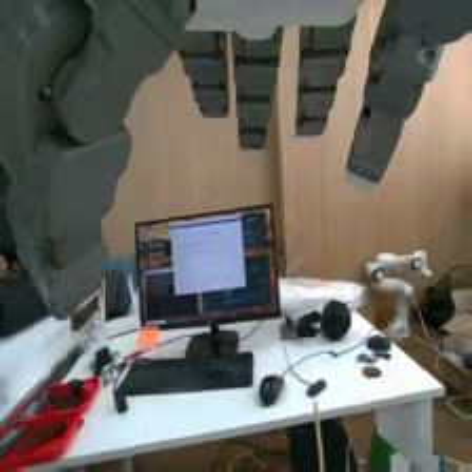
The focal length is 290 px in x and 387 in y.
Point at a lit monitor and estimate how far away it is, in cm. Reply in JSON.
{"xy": [209, 268], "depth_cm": 109.0}
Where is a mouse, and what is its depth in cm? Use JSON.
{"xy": [270, 390], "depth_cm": 79.6}
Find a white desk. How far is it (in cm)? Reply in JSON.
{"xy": [201, 422], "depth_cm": 76.2}
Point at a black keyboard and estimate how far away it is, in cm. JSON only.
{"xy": [190, 374], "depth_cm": 94.1}
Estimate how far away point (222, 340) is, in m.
1.120
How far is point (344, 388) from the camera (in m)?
0.816
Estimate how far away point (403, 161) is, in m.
2.650
